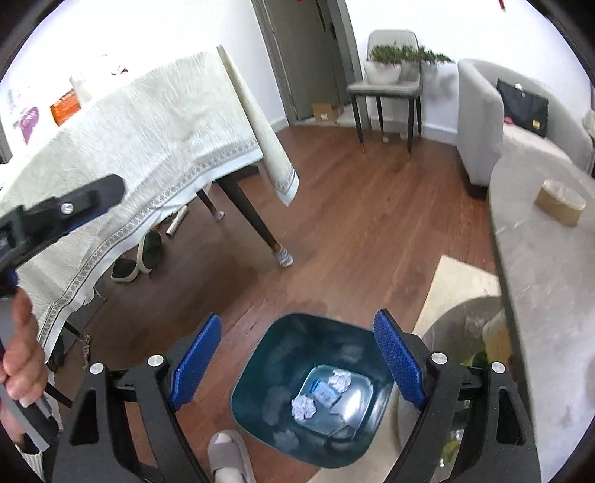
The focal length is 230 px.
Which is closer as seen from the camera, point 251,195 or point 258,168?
point 251,195

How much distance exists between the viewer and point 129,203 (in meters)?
0.32

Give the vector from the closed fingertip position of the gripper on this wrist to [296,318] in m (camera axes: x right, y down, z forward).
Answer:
(-0.002, 0.081, 0.251)

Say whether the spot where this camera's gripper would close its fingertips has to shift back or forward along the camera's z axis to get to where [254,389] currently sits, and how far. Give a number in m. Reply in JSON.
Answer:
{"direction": "forward", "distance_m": 0.220}

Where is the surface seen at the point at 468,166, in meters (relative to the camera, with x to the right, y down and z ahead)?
(0.786, -0.387, 0.776)

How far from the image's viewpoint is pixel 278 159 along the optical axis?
495mm

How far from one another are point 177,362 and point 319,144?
1.67 metres

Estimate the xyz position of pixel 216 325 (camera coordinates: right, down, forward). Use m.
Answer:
(-0.040, 0.037, 0.105)

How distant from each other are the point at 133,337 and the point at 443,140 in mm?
2133

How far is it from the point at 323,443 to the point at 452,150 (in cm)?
163.6

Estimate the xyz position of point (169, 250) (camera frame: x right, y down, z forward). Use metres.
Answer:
(-0.674, 0.001, 1.075)

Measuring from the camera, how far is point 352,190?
1.05 m

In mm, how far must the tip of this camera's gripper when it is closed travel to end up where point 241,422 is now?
273

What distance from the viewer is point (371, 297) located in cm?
66.3

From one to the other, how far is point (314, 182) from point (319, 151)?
0.41 metres

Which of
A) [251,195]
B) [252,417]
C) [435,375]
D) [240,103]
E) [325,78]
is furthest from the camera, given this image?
[325,78]

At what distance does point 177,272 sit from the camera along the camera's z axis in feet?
3.11

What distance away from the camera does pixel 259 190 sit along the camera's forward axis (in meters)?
1.26

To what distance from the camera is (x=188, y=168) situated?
1.283ft

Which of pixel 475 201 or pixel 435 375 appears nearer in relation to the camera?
pixel 435 375

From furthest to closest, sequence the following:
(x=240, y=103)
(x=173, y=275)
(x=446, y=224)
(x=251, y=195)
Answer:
(x=251, y=195) > (x=173, y=275) > (x=446, y=224) > (x=240, y=103)

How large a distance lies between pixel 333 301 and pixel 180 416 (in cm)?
63.3

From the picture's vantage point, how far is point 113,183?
3.55 inches

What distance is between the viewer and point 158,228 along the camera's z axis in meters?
1.27

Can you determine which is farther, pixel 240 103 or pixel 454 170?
pixel 454 170

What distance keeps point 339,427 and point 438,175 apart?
1.19m

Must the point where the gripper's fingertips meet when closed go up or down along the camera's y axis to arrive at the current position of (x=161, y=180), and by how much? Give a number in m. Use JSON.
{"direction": "up", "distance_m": 0.167}
